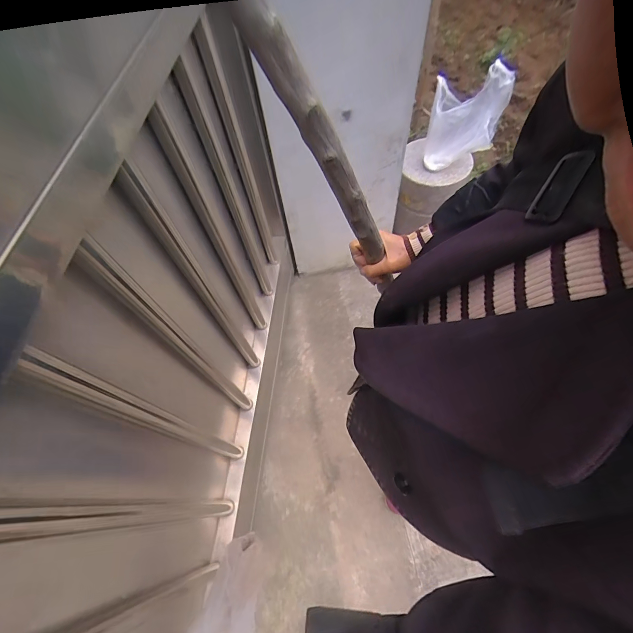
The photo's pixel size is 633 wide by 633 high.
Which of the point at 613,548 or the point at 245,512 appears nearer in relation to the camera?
the point at 613,548

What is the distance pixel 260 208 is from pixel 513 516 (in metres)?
0.952

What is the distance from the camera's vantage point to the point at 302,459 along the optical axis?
111.7 cm

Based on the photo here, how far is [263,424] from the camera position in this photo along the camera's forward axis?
3.842ft

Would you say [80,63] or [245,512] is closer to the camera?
[80,63]

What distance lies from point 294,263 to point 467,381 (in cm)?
121.1

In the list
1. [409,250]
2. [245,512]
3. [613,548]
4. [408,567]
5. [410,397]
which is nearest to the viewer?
[613,548]

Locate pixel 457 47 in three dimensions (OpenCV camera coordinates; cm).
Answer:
(82.9, -158.0, 200.7)

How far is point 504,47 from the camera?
935mm

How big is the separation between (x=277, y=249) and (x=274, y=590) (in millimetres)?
1026

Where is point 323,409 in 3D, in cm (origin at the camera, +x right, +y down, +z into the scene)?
(2.5, 33.0, 120.7)

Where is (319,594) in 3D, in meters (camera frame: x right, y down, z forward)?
(0.008, 0.737, 0.903)

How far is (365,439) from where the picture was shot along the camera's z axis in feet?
1.588

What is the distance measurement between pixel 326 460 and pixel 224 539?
1.331ft

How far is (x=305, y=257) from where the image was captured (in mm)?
1346

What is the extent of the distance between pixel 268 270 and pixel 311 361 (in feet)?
1.278

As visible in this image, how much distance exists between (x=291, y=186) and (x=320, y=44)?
0.483 m

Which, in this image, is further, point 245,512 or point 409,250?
point 245,512

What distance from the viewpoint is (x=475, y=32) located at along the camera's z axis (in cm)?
204.9

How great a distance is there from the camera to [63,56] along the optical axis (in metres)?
0.672

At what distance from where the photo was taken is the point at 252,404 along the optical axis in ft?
3.105

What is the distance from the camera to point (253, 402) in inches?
37.71

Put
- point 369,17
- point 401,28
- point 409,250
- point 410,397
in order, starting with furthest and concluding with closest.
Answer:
point 401,28, point 369,17, point 409,250, point 410,397
